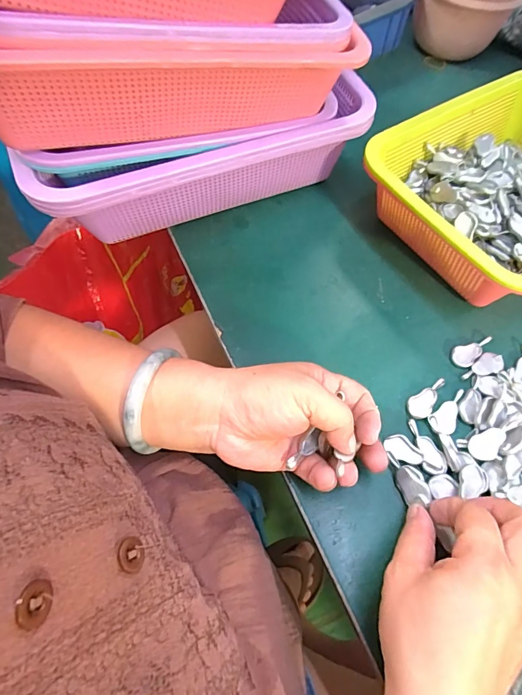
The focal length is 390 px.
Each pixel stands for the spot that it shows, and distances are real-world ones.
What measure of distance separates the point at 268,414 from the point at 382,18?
535 mm

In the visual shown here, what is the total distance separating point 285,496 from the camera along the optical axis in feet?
3.16

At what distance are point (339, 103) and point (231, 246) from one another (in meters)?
0.17

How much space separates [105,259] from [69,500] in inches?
17.69

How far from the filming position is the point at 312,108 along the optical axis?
32.3 centimetres

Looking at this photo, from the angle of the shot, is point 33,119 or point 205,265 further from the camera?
point 205,265

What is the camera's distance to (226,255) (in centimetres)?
37.1

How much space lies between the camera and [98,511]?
165mm

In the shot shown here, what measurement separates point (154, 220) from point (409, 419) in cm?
27.7

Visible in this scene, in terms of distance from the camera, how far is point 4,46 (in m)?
0.21

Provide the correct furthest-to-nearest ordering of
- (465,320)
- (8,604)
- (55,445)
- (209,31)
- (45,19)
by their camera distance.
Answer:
(465,320) → (209,31) → (45,19) → (55,445) → (8,604)

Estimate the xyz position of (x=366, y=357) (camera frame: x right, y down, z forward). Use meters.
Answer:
(0.089, 0.007, 0.325)

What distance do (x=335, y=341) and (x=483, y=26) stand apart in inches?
19.61

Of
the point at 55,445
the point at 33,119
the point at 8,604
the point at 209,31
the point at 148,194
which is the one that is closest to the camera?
the point at 8,604

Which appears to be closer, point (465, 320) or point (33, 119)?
point (33, 119)

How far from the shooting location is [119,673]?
14.3cm

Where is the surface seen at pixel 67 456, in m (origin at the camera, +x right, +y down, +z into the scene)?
(-0.080, 0.045, 0.175)

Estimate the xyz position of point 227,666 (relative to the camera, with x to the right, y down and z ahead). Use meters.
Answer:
(-0.013, 0.129, 0.172)

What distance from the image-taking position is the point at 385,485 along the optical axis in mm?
285

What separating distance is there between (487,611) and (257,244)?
313 millimetres

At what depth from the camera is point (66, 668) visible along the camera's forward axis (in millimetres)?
135

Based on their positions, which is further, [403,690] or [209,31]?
[209,31]

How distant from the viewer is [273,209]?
0.40 m
